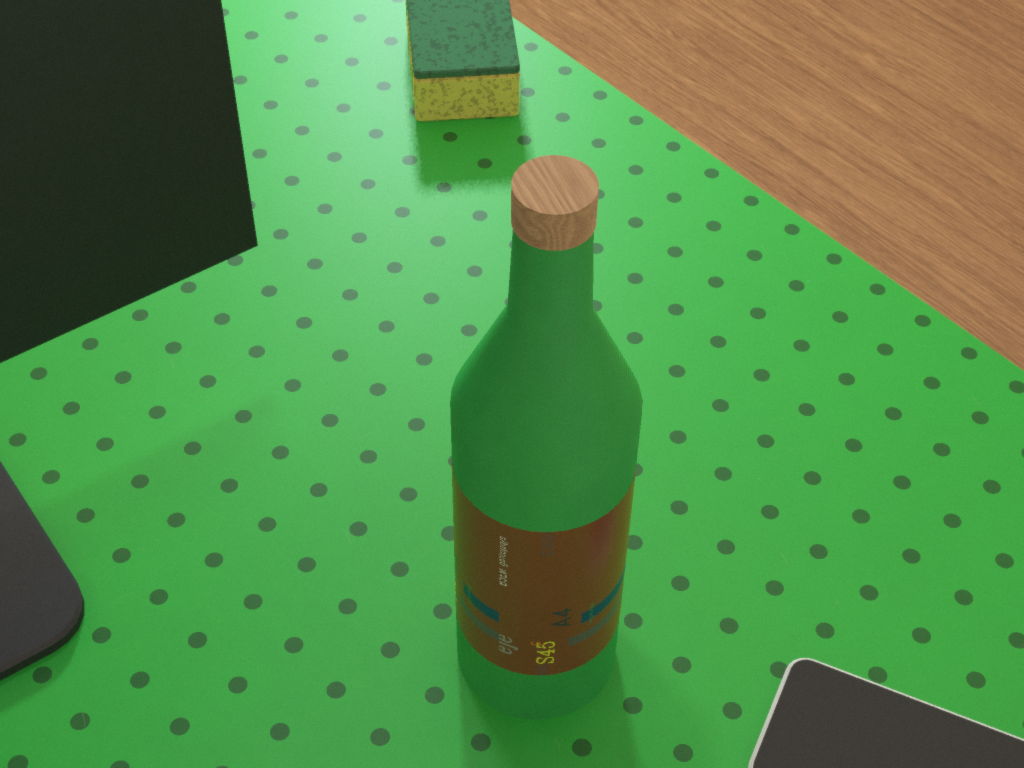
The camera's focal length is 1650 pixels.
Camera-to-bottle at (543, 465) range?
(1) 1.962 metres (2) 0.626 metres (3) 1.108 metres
2
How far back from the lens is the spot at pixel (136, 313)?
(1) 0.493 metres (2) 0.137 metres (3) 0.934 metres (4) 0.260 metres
3
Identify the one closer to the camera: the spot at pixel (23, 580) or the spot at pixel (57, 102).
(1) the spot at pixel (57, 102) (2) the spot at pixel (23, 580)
1
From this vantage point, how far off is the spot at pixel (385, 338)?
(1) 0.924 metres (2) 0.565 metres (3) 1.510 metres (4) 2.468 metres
1
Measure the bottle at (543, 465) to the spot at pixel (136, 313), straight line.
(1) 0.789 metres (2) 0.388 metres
2
